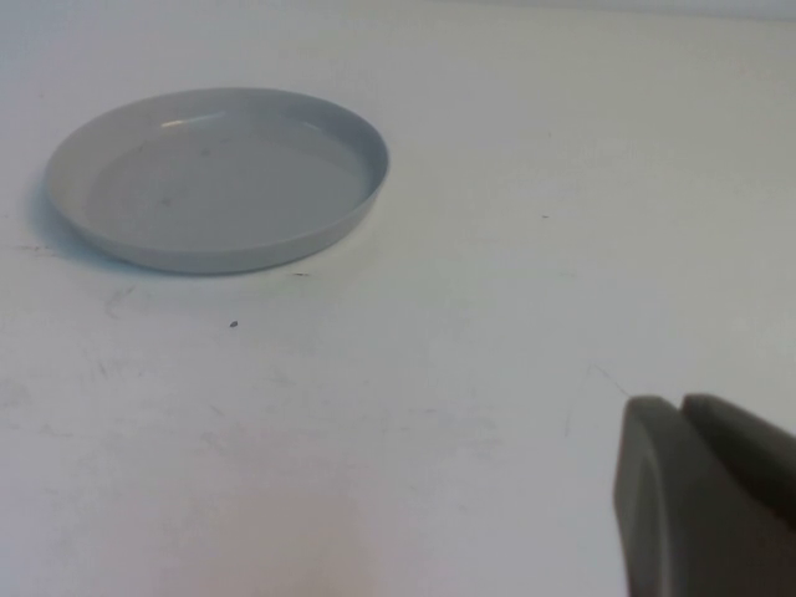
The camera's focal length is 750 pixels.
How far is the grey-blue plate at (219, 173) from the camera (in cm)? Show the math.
Actual span ~ 16.3 cm
Opposite edges: (42, 182), (382, 182)
Apparent span = 382 - 42 = 340 px
Depth = focal length * actual span / apparent span = 750 * 16.3 / 340 = 36.0 cm
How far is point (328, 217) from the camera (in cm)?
36.7
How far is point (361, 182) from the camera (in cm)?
38.9
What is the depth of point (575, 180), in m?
0.410
